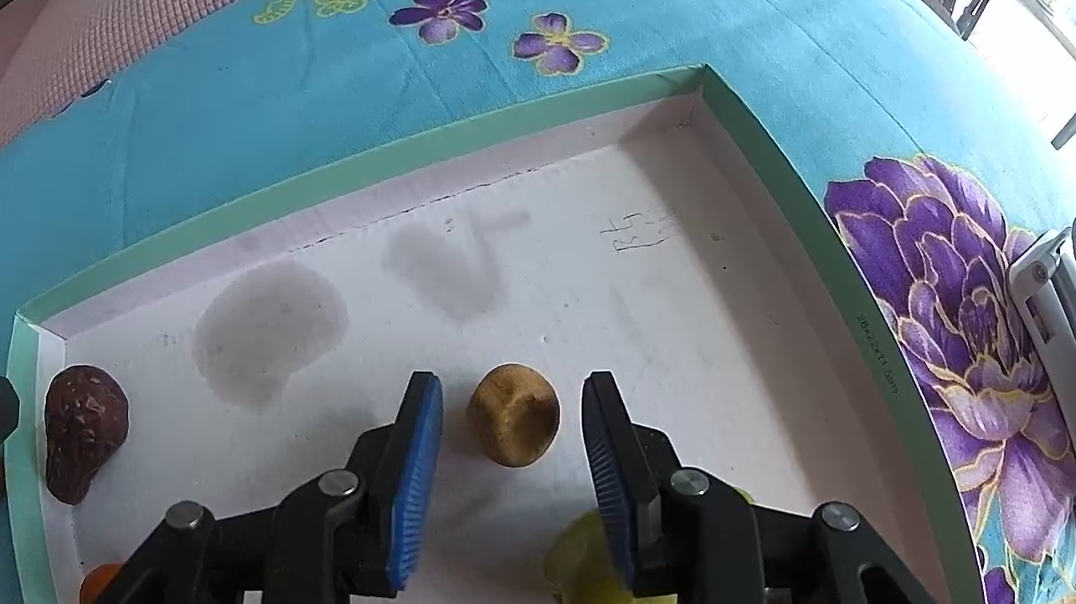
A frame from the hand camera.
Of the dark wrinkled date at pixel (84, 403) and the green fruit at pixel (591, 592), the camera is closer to the green fruit.
